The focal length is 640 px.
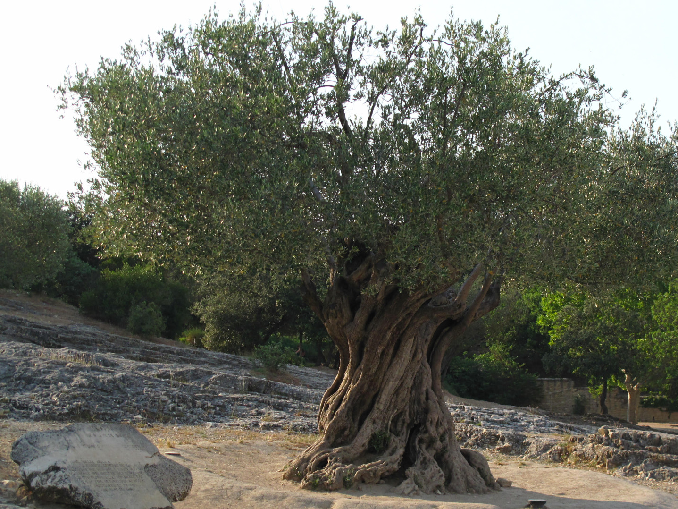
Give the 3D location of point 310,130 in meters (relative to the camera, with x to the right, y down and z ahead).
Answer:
(-0.50, -2.22, 11.42)

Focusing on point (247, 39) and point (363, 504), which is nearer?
point (363, 504)

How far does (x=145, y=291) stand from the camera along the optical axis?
3947 centimetres

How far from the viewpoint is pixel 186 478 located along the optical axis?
9.41 metres

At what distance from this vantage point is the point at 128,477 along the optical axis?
332 inches

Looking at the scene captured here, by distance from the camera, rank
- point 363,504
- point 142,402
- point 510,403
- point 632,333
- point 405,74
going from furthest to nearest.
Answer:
point 510,403
point 632,333
point 142,402
point 405,74
point 363,504

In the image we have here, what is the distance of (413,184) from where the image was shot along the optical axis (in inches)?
410

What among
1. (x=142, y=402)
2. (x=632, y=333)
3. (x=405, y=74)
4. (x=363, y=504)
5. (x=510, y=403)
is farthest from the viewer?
(x=510, y=403)

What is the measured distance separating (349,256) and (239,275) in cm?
221

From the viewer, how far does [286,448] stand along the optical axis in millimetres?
15361

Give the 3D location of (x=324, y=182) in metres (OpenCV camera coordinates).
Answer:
(-0.24, -1.21, 10.66)

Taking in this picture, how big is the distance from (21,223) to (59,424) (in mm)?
19318

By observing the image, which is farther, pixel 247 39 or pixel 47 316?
pixel 47 316

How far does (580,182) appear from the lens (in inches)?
455

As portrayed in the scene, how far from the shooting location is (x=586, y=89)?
12.4 metres

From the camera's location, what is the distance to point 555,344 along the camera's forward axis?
1458 inches

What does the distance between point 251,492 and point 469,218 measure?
222 inches

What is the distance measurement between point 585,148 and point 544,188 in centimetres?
148

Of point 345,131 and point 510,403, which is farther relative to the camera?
point 510,403

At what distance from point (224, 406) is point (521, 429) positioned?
379 inches

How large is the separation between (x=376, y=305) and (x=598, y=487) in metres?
6.11

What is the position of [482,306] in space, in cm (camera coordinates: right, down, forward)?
(302, 110, 1321)

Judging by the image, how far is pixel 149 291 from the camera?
39617mm
